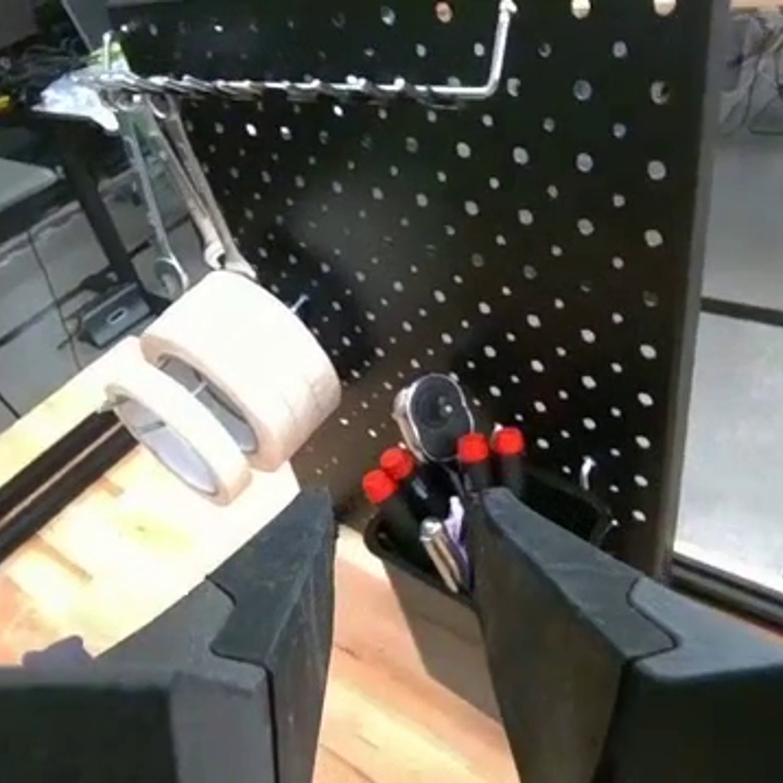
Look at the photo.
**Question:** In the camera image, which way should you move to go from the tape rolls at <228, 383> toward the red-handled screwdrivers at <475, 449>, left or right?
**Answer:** right

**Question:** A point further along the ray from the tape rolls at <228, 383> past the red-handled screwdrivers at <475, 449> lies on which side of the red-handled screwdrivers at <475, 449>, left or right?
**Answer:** right

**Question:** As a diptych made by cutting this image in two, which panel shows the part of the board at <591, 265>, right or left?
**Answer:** right

